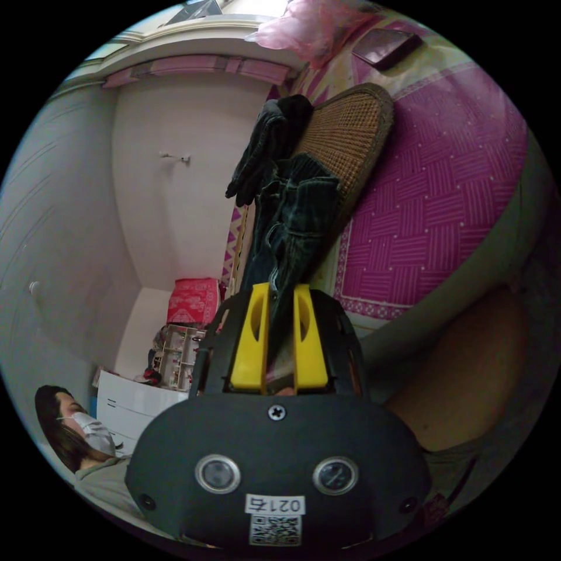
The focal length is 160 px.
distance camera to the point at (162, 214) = 190 centimeters
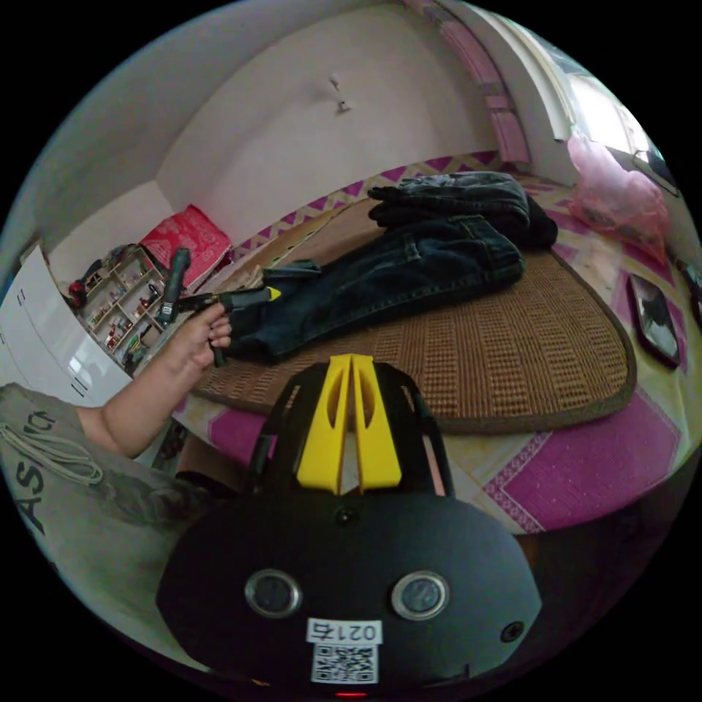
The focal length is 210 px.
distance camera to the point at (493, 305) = 25 centimeters
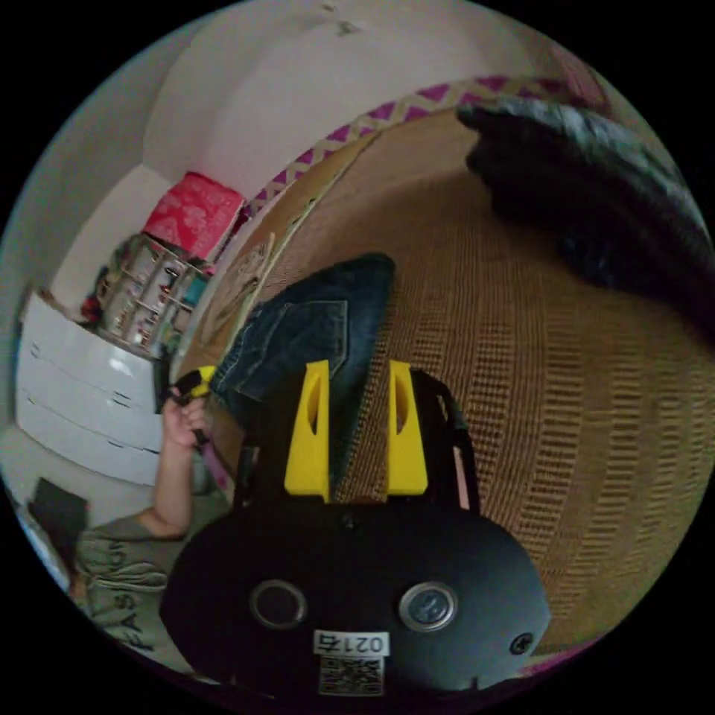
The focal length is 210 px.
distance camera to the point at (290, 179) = 148 centimeters
